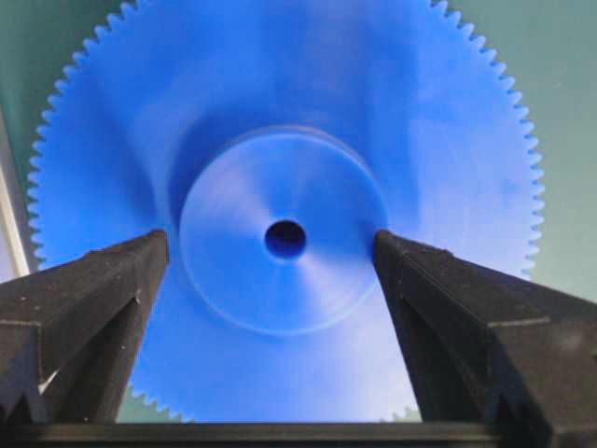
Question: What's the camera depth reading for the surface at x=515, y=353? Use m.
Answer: 0.088

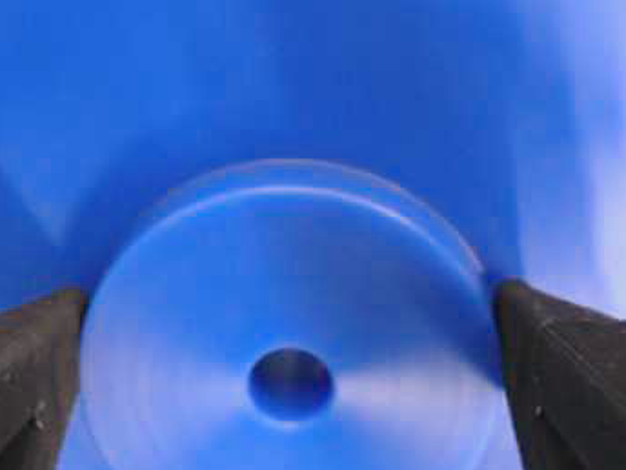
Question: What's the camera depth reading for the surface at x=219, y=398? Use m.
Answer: 0.165

